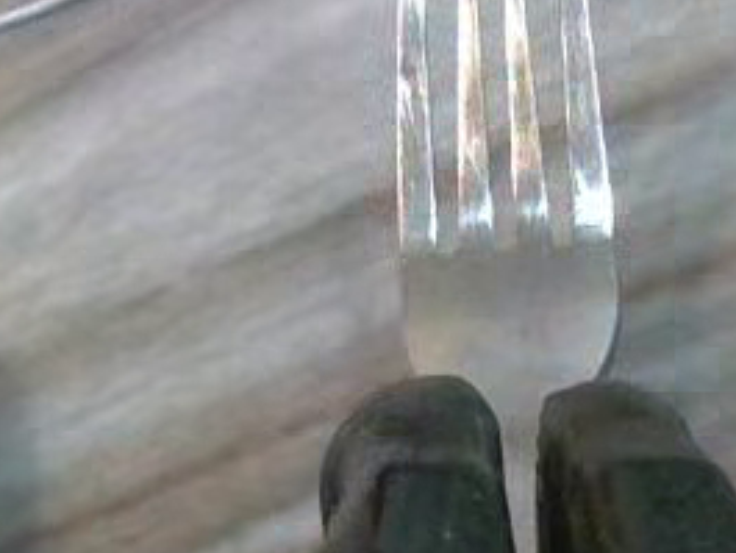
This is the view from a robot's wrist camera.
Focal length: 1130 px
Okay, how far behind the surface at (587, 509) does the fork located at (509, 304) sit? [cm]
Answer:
Roughly 5.9 centimetres.
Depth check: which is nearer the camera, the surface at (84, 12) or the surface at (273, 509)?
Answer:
The surface at (273, 509).
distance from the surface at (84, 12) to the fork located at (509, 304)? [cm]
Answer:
Roughly 19.1 centimetres.
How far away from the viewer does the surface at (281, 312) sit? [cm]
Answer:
Roughly 16.2 centimetres.
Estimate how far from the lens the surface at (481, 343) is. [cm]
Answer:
Roughly 13.2 centimetres.
